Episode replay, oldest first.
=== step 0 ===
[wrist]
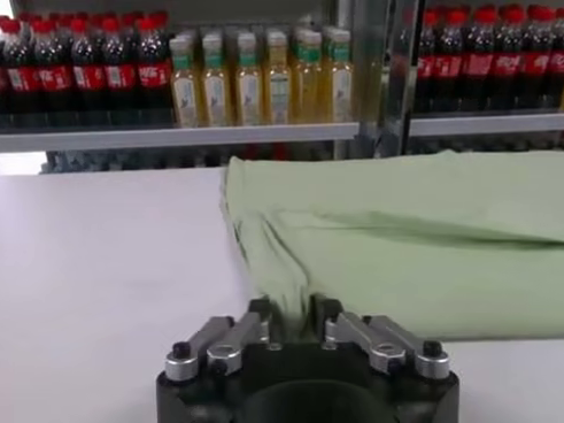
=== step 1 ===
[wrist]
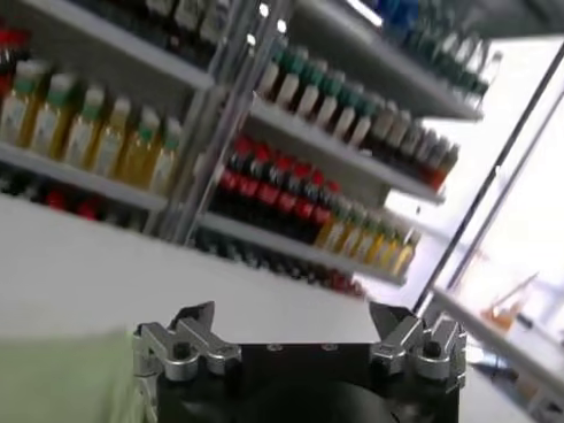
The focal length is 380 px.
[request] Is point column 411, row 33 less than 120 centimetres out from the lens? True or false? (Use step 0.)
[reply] True
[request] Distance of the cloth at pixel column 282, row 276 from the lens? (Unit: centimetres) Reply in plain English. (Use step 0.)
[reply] The camera is separated from the cloth at pixel column 282, row 276 by 25.6 centimetres.
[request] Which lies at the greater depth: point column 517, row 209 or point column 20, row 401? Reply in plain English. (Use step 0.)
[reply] When point column 517, row 209 and point column 20, row 401 are compared by camera distance, the farther is point column 517, row 209.
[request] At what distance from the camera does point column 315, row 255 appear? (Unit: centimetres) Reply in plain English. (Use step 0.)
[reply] From the lens, point column 315, row 255 is about 27.7 centimetres away.
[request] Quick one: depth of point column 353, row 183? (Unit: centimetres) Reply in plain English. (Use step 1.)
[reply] Point column 353, row 183 has a depth from the camera of 171.7 centimetres.
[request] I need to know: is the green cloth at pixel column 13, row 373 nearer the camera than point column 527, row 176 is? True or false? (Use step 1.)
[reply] True
